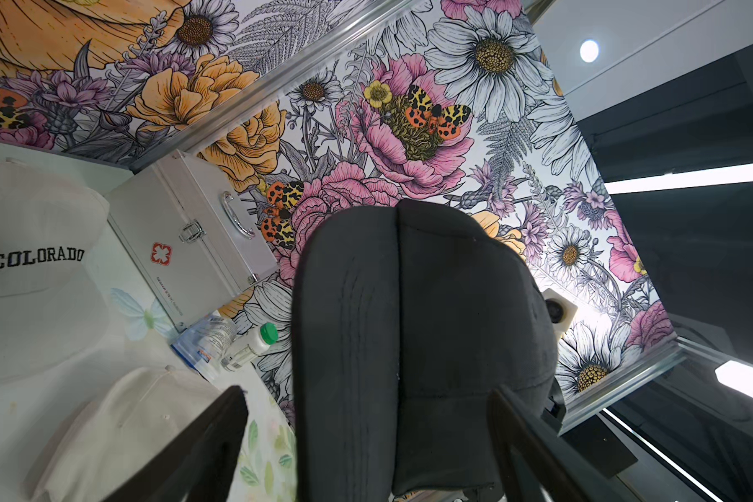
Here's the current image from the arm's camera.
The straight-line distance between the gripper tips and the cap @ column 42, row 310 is 17 in.
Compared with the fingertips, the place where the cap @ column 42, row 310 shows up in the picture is higher.
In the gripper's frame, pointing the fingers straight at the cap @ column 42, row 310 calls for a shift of 14 in to the left and 5 in down.
